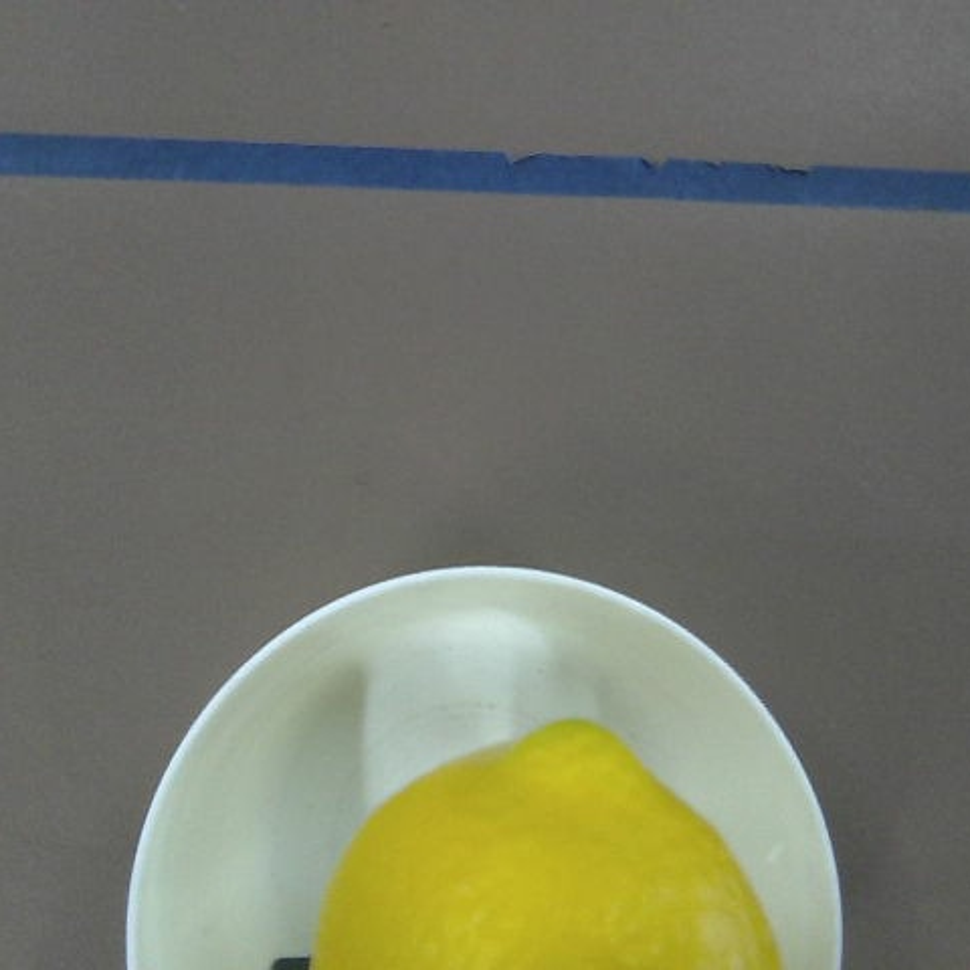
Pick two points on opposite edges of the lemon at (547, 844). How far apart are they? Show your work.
Real size ≈ 6.3 cm
Edges: (350, 844), (724, 844)
Apparent size = 724 − 350 = 374 px
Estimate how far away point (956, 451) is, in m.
0.211
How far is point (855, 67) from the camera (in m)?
0.217
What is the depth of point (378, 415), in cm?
20.8
